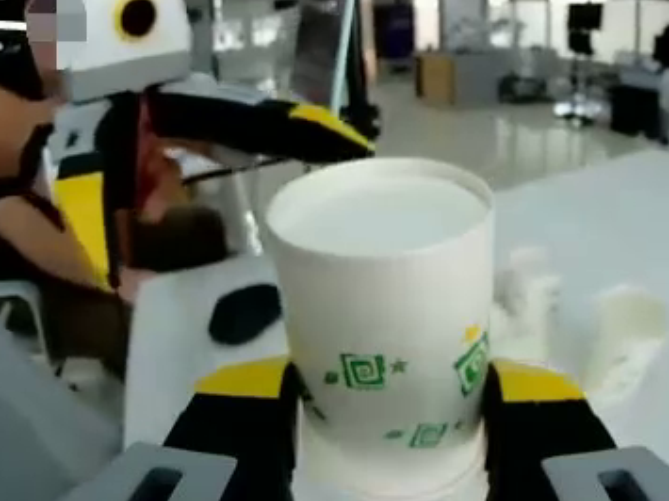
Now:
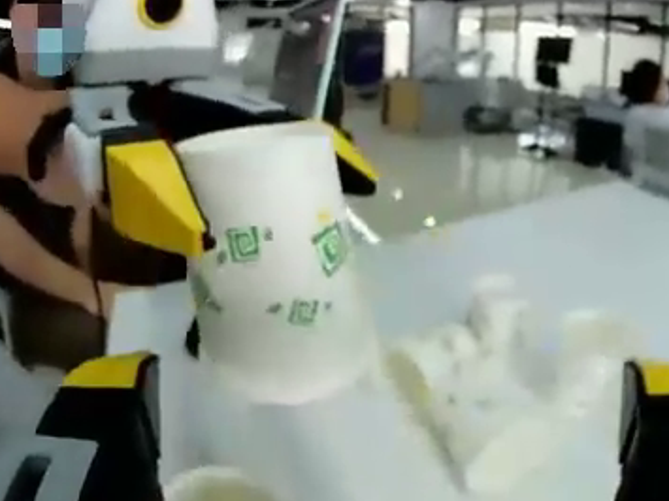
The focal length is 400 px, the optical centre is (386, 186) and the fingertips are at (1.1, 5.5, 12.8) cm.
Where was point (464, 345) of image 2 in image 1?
[498, 323]
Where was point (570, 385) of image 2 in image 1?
[608, 365]
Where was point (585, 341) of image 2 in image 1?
[622, 319]
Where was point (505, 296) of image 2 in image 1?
[540, 271]
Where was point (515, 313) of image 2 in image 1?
[550, 289]
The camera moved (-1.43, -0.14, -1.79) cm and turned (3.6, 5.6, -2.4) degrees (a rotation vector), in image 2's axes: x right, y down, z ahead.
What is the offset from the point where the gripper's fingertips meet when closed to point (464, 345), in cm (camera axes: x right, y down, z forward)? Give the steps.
Same point in image 1: (498, 323)
Lens distortion: too large to triangulate
Estimated depth: about 33.9 cm
Right of the camera: about 7.1 cm
Down from the camera: about 14.5 cm
Offset = (right, down, depth) - fingertips = (7.1, 14.5, 33.9) - (1.1, 5.5, 12.8) = (6.0, 9.0, 21.1) cm
If I closed now, would that point be between the fingertips? no
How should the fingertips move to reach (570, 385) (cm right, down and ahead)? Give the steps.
Same point in image 1: (608, 365)
Lens distortion: too large to triangulate
Estimated depth: about 28.9 cm
Right of the camera: about 15.9 cm
Down from the camera: about 17.2 cm
Offset = (right, down, depth) - fingertips = (15.9, 17.2, 28.9) - (1.1, 5.5, 12.8) = (14.8, 11.7, 16.1) cm
If I closed now, would that point be between the fingertips? no
